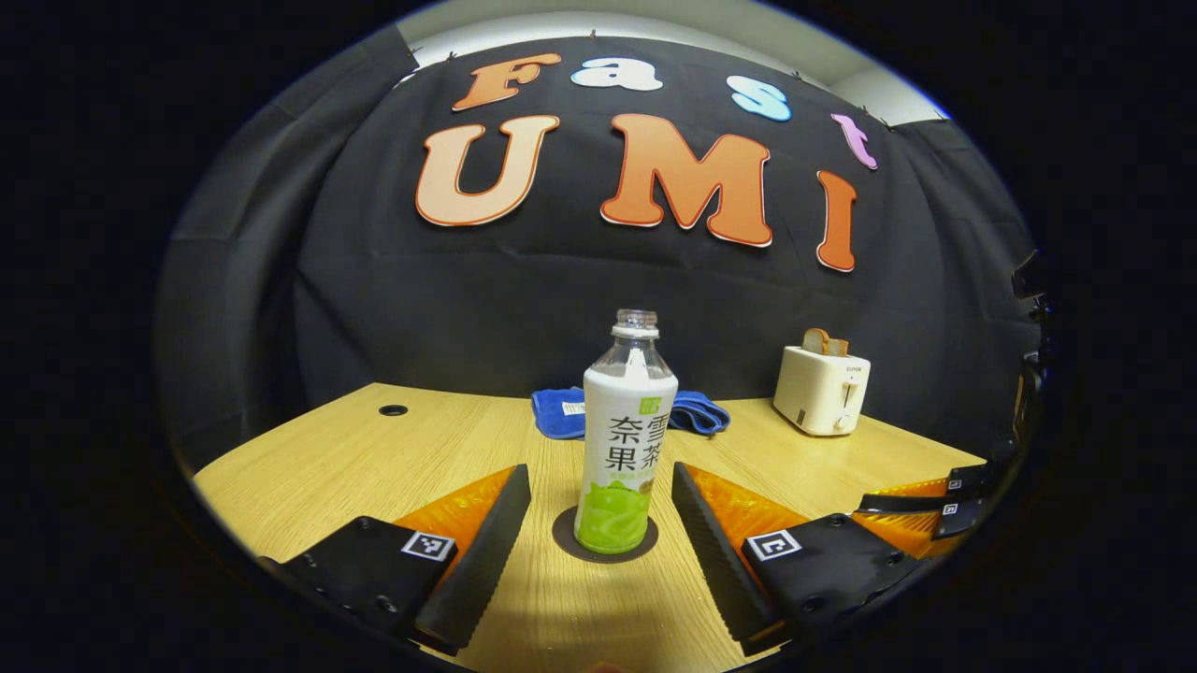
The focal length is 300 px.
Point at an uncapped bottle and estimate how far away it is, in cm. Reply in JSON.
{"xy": [625, 439], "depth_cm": 17.4}
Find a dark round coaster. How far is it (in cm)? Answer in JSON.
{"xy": [572, 547], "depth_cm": 20.4}
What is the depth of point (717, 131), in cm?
48.1
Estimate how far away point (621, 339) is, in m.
0.189
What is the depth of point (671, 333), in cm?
59.2
